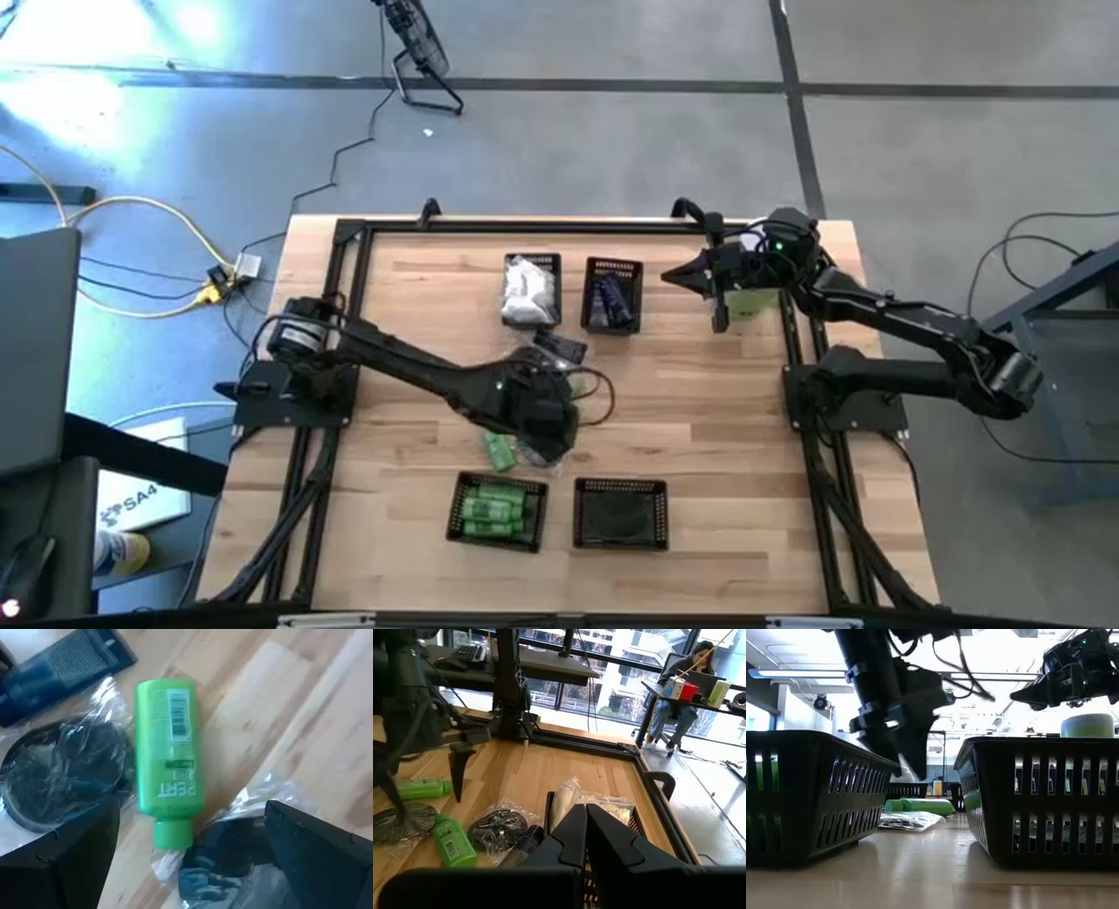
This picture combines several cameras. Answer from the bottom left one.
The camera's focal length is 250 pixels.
The sideways correction needed to align the end effector with the green bottle seen at (167, 757) is 1.1cm to the left.
The lateral move that lines the hand up with the dark blue tube seen at (66, 664) is 8.0cm to the left.
The range from the camera to the dark blue tube seen at (66, 664) is 17.0cm.
